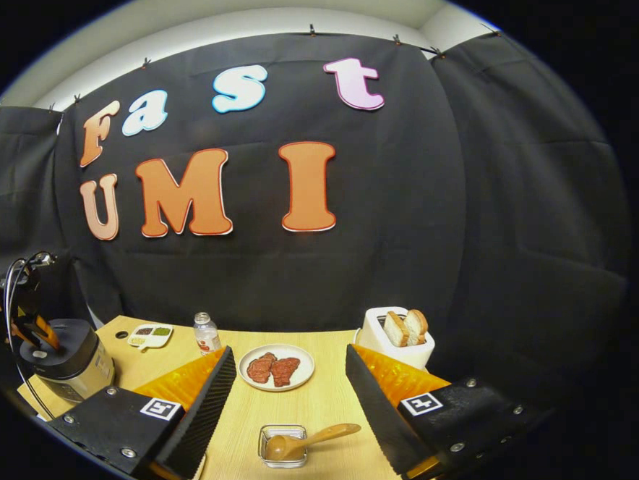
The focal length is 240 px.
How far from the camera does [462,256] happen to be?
765 mm

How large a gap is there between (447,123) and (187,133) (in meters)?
0.94

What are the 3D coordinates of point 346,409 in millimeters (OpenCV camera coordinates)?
(79, 422, 388)

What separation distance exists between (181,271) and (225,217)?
0.947 feet

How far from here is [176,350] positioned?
1.831 feet

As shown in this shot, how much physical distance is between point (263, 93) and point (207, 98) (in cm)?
20.2

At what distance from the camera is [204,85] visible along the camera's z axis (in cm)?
58.6

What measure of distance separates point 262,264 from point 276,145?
1.440ft

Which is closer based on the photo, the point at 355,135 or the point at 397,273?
the point at 355,135

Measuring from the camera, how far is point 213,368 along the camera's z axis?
0.10 m

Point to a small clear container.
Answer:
[282, 446]

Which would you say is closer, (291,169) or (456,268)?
(291,169)

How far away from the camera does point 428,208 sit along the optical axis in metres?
0.74

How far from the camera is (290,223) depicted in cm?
72.1

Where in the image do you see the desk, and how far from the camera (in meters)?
(327, 409), 0.390 meters

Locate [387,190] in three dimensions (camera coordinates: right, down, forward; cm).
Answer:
(22.5, -18.0, 72.3)

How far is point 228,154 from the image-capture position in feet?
2.15

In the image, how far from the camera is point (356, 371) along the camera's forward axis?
118mm
